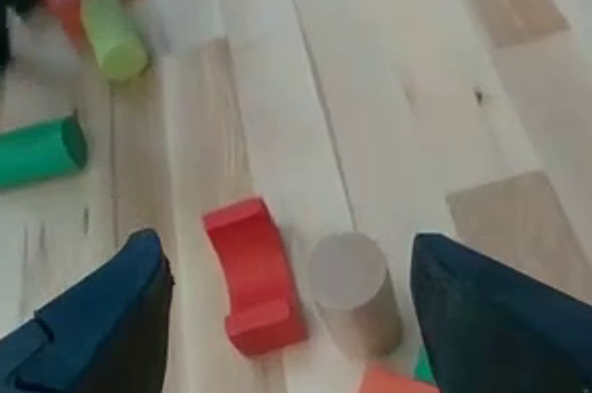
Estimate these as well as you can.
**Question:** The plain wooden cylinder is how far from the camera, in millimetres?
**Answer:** Looks like 227 millimeters.

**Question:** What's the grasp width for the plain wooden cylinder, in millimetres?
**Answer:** Best guess: 27 millimeters.

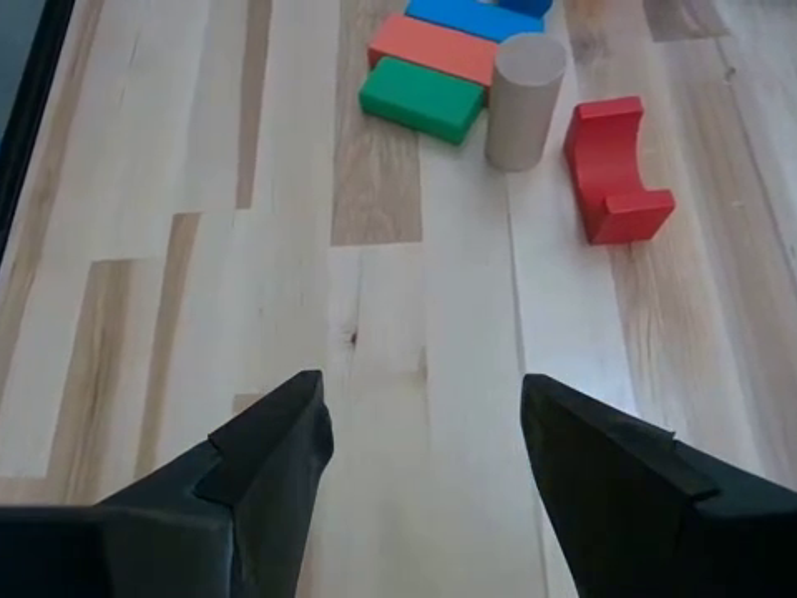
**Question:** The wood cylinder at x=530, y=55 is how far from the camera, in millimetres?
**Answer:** Looks like 226 millimeters.

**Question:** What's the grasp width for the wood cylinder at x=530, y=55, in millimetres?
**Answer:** Best guess: 28 millimeters.

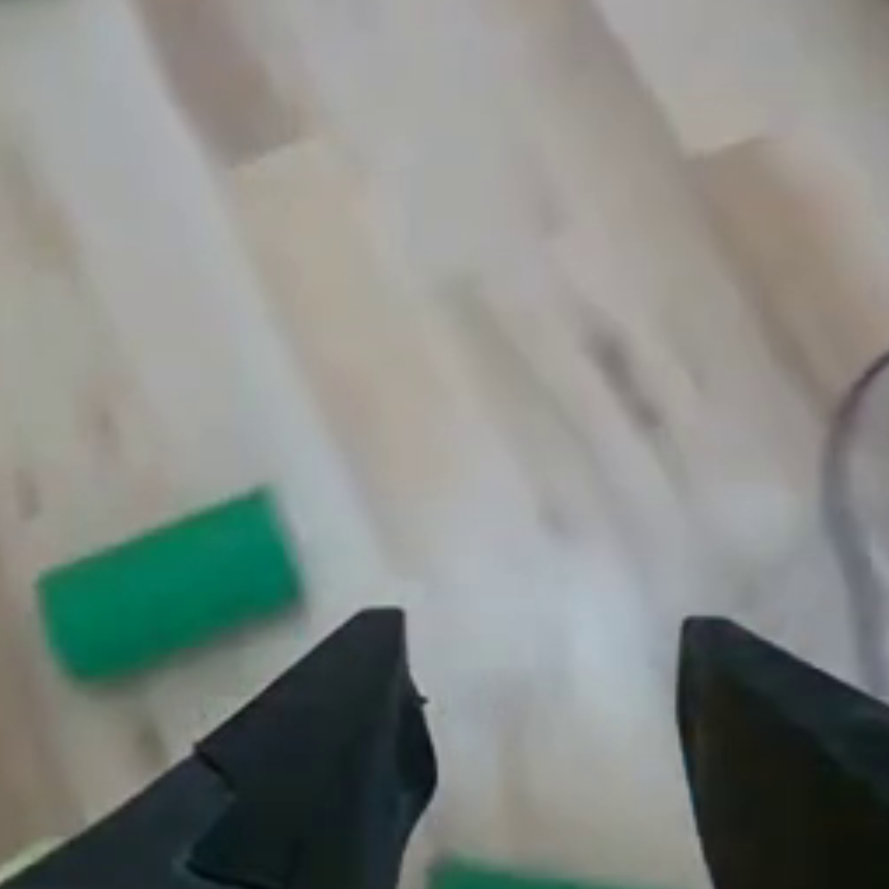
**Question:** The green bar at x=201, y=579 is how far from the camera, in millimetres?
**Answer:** Looks like 271 millimeters.

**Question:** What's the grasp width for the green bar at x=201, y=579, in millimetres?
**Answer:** Best guess: 28 millimeters.

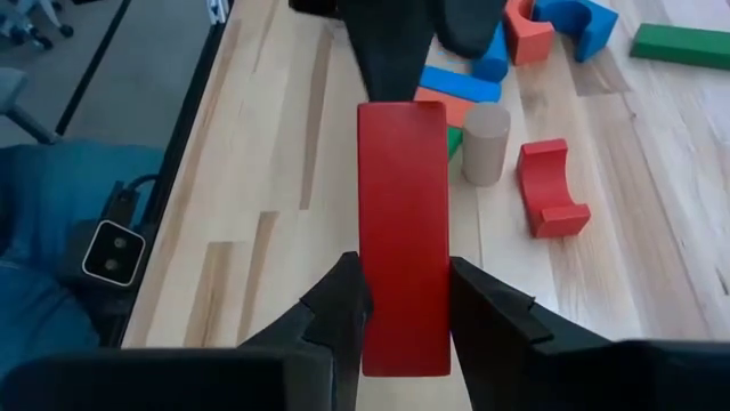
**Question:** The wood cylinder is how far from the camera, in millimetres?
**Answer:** Looks like 237 millimeters.

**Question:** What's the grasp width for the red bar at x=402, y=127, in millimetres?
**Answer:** Best guess: 24 millimeters.

